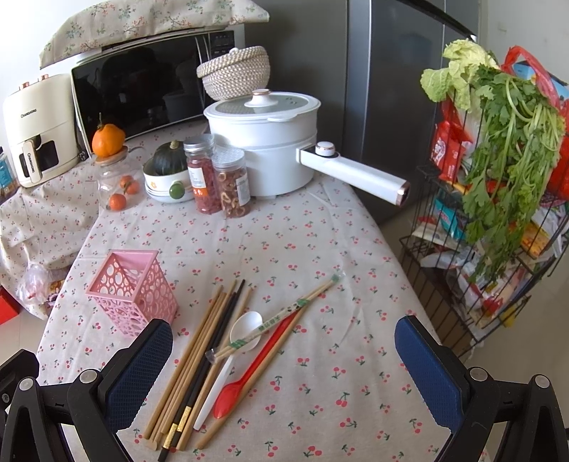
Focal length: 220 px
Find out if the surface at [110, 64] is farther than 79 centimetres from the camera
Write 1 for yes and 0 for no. 0
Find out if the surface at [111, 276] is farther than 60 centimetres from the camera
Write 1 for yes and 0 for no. 0
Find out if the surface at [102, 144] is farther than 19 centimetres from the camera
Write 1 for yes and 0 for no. 1
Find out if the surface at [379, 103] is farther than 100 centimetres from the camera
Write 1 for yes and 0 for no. 0
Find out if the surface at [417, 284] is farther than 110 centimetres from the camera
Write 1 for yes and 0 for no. 0
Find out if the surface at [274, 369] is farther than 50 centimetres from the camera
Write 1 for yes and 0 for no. 0
